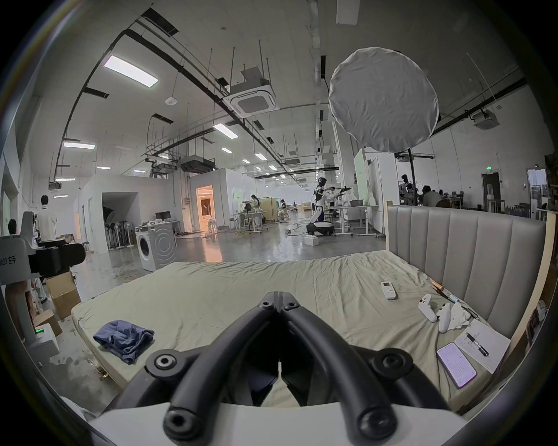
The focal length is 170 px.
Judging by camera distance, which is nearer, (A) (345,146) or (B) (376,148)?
(B) (376,148)

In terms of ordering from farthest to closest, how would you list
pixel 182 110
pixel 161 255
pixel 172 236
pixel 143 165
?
pixel 143 165 > pixel 182 110 > pixel 172 236 > pixel 161 255

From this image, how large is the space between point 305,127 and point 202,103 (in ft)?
16.73

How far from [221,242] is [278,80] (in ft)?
18.99

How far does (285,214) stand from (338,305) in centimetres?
725.2

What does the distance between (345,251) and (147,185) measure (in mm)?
8290

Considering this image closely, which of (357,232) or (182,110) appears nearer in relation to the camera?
(357,232)

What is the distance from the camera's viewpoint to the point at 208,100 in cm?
462.3

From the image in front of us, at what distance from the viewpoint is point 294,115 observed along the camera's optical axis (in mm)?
6502

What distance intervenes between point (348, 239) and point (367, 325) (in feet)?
10.88

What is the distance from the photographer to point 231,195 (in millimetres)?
7596

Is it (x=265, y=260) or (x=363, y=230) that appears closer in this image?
(x=265, y=260)

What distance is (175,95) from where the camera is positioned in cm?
381.9

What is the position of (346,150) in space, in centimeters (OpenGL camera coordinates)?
(259.8, 280.4, -564.5)

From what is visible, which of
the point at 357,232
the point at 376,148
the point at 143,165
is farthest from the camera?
the point at 143,165

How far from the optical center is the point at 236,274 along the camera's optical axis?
1.05 m

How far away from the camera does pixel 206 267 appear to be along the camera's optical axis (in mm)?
1222

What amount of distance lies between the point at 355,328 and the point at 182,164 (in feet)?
26.48

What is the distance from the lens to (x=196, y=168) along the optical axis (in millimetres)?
6841

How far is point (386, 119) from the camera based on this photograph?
879 mm

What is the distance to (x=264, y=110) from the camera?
336.2cm

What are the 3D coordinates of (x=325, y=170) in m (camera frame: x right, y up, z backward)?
(2.232, 2.549, -7.593)

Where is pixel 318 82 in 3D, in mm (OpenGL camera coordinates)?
(1093, 3975, -3445)
